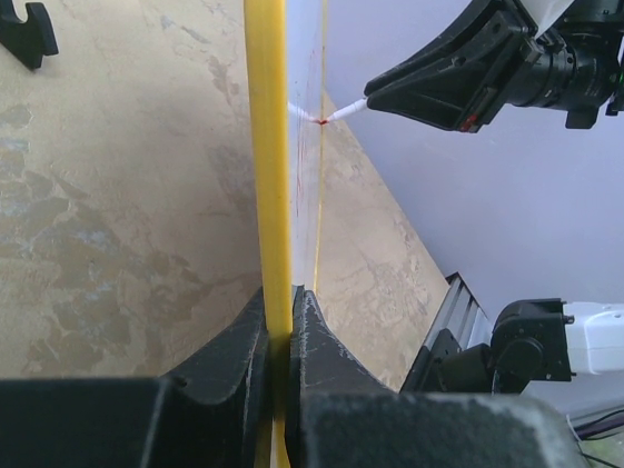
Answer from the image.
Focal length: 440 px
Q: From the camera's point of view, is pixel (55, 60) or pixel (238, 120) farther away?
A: Pixel (238, 120)
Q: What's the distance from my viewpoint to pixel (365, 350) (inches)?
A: Roughly 16.8 inches
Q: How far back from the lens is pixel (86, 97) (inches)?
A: Roughly 12.3 inches
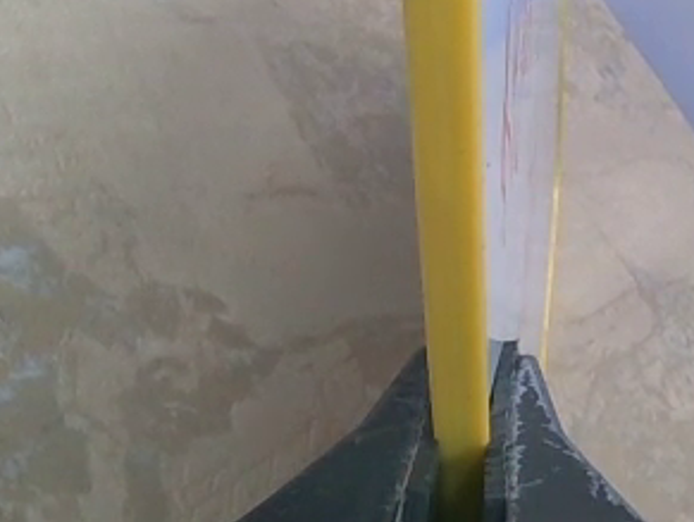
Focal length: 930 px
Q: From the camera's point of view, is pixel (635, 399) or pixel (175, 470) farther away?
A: Pixel (635, 399)
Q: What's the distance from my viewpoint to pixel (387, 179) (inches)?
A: Roughly 15.7 inches
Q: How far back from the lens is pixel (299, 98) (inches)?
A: Roughly 15.4 inches
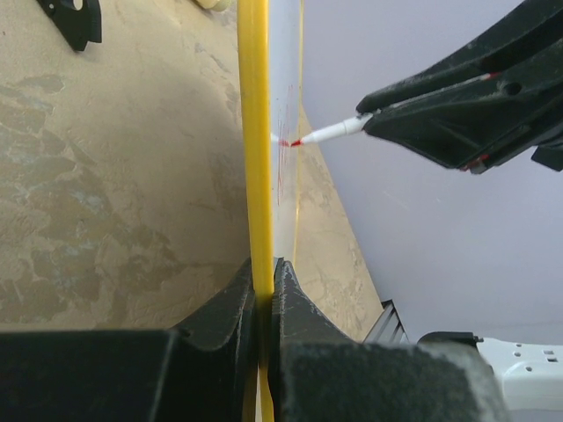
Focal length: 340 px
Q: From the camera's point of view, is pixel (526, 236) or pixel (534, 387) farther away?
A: Pixel (526, 236)
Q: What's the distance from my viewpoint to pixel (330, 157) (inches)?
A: Roughly 29.4 inches
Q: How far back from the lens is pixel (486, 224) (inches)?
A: Roughly 24.7 inches
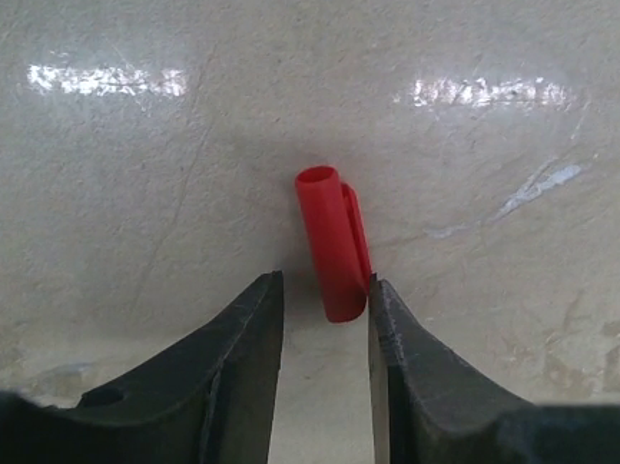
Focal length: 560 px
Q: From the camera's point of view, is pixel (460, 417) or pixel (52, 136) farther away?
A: Pixel (52, 136)
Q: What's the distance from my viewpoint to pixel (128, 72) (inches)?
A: Roughly 5.1 inches
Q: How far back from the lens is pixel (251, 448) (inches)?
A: Roughly 4.5 inches
